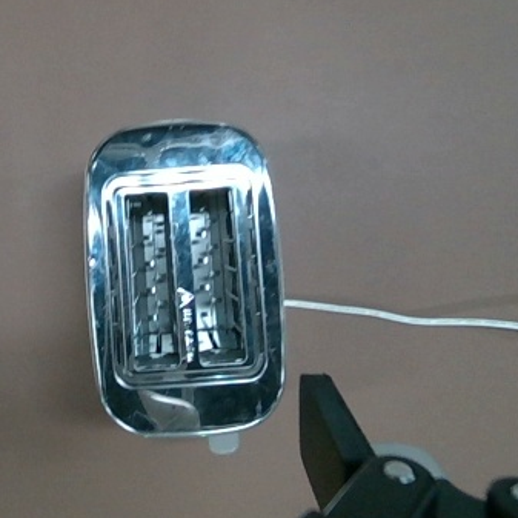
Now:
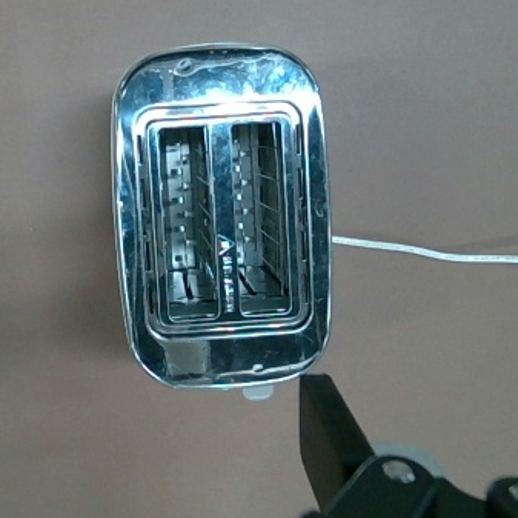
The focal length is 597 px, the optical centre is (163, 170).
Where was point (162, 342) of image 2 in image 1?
[128, 390]
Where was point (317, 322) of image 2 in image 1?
[271, 371]
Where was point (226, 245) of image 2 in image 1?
[186, 298]
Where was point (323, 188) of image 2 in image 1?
[272, 247]
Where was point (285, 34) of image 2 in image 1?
[249, 116]
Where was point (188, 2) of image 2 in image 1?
[162, 89]
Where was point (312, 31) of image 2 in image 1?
[274, 113]
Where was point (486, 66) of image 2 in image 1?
[433, 142]
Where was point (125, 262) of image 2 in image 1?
[94, 314]
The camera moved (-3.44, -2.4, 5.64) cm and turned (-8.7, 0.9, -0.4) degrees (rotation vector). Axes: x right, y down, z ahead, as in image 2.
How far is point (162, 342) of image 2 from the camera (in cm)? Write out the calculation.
In image 1: (128, 390)
Lens distortion: small
Without the rotation = (128, 390) rotated by (8.7, -0.9, 0.4) degrees = (119, 292)
Parallax in y = 292 - 342 = -50 px
Pixels from centre = 292 - 170 = 122 px
Depth = (focal length · move down - pixels from centre · move ahead) / parallax = (597 · (-2.4) - 122 · 5.64) / (-50) = (-1432.8 - 688.08) / (-50) = -2120.88 / (-50) = 42.4 cm
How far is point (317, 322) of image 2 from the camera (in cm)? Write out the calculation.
In image 1: (271, 371)
Lens distortion: small
Without the rotation = (271, 371) rotated by (8.7, -0.9, 0.4) degrees = (256, 275)
Parallax in x = 256 - 317 = -61 px
Pixels from centre = 256 - 163 = 93 px
Depth = (focal length · move right - pixels from centre · move ahead) / parallax = (597 · (-3.44) - 93 · 5.64) / (-61) = (-2053.68 - 524.52) / (-61) = -2578.2 / (-61) = 42.3 cm
